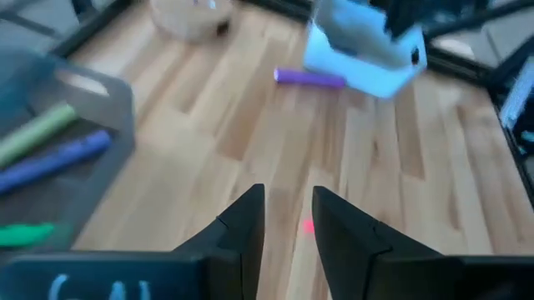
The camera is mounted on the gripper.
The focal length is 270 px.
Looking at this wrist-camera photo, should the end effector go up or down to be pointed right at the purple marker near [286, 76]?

Up

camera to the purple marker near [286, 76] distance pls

438 millimeters

